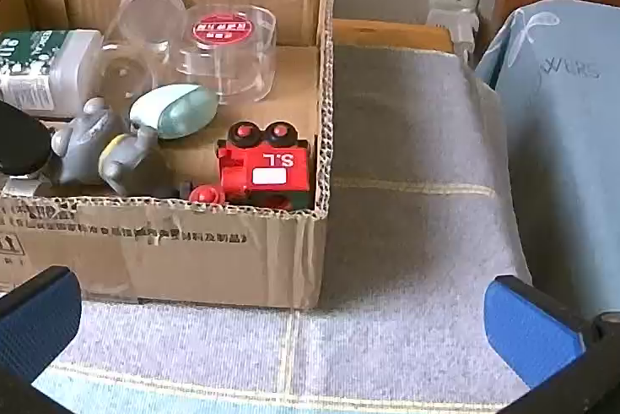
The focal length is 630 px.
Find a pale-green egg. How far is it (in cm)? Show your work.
Location: (174, 111)
Edges: (130, 112), (216, 112)
Span in pixels = 216 - 130 = 86 px
Physical span: about 5.5 cm
Depth = focal length * physical span / span in pixels = 630 * 5.5 / 86 = 40.3 cm
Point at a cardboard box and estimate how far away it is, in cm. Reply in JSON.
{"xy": [223, 253], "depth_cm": 29.2}
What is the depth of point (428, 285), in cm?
34.4
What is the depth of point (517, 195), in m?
0.68
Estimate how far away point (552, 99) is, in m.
0.65
